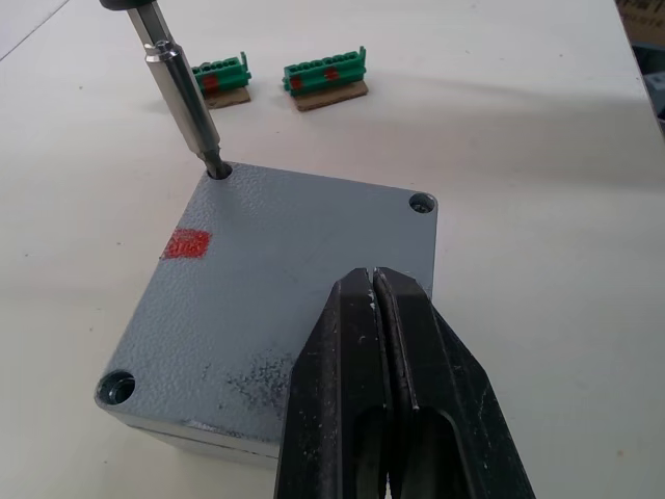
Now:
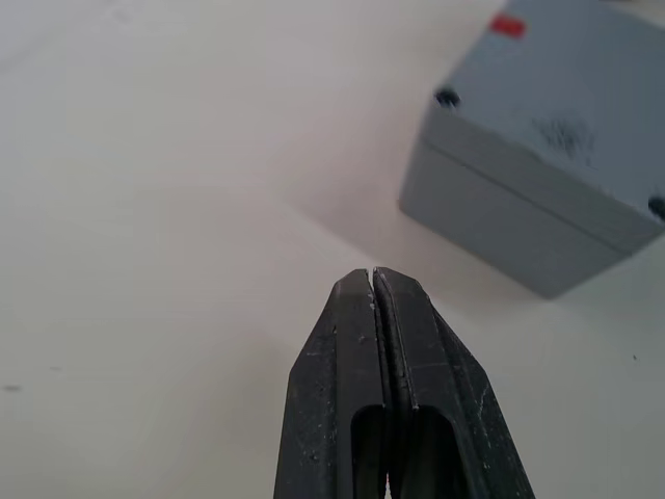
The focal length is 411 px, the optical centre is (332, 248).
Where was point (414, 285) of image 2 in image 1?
on the gripper
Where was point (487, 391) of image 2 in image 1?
on the gripper
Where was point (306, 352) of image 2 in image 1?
on the gripper
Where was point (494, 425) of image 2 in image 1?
on the gripper
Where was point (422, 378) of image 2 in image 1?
on the gripper
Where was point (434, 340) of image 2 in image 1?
on the gripper
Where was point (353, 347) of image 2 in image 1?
on the gripper
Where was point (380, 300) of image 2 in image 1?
on the gripper
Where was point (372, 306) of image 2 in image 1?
on the gripper
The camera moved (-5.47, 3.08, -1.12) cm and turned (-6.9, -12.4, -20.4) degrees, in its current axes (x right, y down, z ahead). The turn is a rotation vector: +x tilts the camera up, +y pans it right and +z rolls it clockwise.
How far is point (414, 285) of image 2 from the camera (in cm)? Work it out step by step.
Match in image 1: it moves with the camera, so can't triangulate
Depth ≈ 8.1 cm
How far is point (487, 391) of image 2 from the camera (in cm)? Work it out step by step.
Match in image 1: it moves with the camera, so can't triangulate
Depth ≈ 6.3 cm
